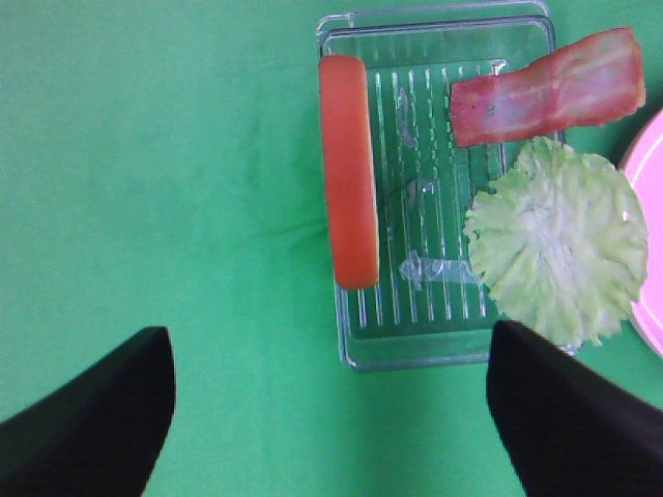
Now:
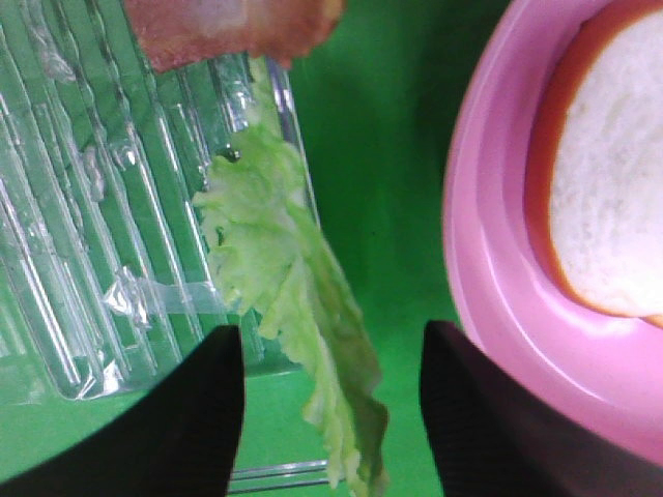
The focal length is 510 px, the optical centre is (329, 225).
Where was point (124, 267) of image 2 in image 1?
[413, 250]
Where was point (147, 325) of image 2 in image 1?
[418, 288]
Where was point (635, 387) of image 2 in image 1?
out of view
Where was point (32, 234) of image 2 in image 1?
hidden
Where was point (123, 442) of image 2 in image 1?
on the gripper
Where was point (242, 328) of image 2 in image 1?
[474, 297]
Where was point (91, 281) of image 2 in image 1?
[392, 256]
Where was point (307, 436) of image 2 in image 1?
hidden
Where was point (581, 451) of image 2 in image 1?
on the gripper
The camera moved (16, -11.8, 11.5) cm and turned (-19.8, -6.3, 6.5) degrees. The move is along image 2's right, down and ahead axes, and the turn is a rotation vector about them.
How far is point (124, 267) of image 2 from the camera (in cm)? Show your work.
In image 1: (413, 250)
Lens distortion: small
Without the rotation = (413, 250) rotated by (19.8, 6.3, -6.5) degrees = (470, 54)
Shift in x = 470 - 124 = 346 px
Pixels from centre = 470 - 329 = 141 px
Depth = (focal length · move right - pixels from centre · move ahead) / shift = (510 · 16 - 141 · 11.5) / 346 = (8160 - 1621.5) / 346 = 6538.5 / 346 = 18.9 cm
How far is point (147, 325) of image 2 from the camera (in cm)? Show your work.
In image 1: (418, 288)
Lens distortion: small
Without the rotation = (418, 288) rotated by (19.8, 6.3, -6.5) degrees = (477, 94)
Shift in x = 477 - 147 = 330 px
Pixels from centre = 477 - 329 = 148 px
Depth = (focal length · move right - pixels from centre · move ahead) / shift = (510 · 16 - 148 · 11.5) / 330 = (8160 - 1702) / 330 = 6458 / 330 = 19.6 cm
